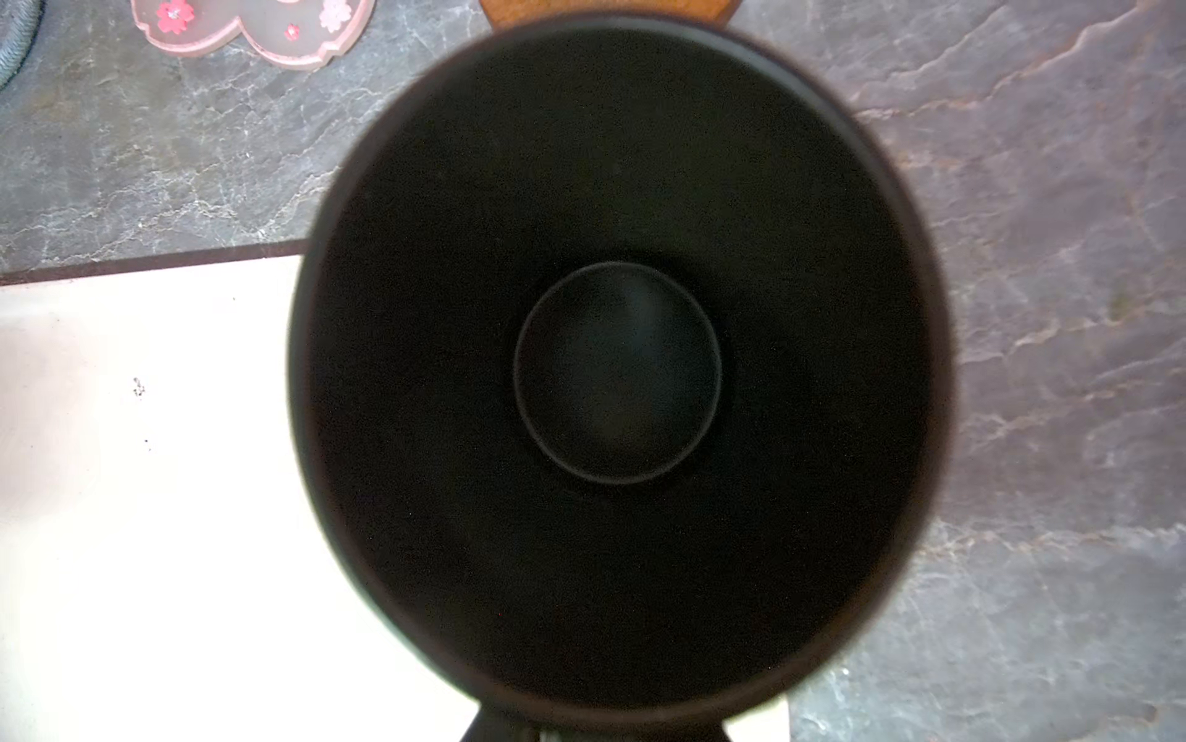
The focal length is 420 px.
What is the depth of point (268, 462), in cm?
16.7
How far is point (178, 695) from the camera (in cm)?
16.8
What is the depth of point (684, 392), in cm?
13.5
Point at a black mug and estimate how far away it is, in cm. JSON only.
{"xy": [619, 351], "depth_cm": 13.8}
